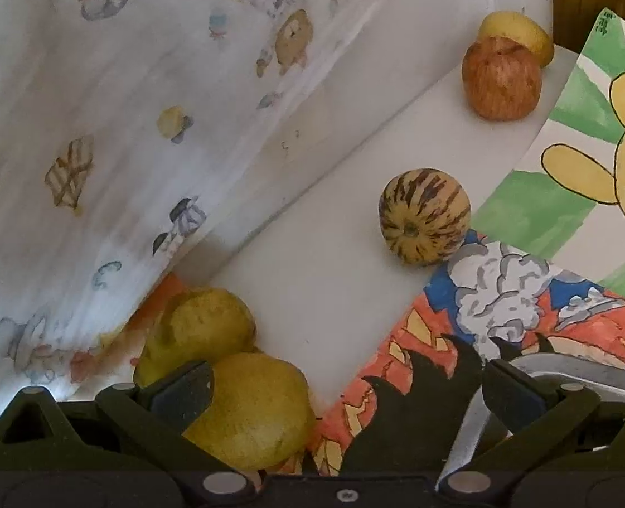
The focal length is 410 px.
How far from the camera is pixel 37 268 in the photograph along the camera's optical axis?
0.510 ft

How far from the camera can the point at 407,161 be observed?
27.9 cm

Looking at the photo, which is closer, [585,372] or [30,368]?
[585,372]

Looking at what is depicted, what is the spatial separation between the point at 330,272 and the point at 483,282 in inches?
3.45

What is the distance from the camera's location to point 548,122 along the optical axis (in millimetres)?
259

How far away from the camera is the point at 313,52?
204mm

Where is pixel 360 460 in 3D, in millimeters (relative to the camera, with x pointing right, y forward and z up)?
(21, 175, -95)

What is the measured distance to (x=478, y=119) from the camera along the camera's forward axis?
0.29 m

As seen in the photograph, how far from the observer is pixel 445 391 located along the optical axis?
0.596 feet

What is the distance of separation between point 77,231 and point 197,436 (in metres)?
0.10

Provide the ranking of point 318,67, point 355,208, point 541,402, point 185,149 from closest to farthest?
point 541,402 → point 185,149 → point 318,67 → point 355,208

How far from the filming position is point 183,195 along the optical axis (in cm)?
20.3

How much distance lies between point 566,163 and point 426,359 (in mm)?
166

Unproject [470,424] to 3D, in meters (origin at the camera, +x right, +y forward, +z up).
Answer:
(0.067, 0.160, -0.074)

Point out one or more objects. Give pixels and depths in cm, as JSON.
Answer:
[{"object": "pale cloth", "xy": [120, 101], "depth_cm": 16.1}, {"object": "mangoes", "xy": [248, 414], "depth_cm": 15.9}, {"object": "white counter", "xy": [321, 280], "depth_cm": 24.4}]

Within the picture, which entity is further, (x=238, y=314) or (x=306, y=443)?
(x=238, y=314)

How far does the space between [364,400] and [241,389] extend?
63 mm

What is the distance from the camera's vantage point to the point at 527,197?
0.761 feet
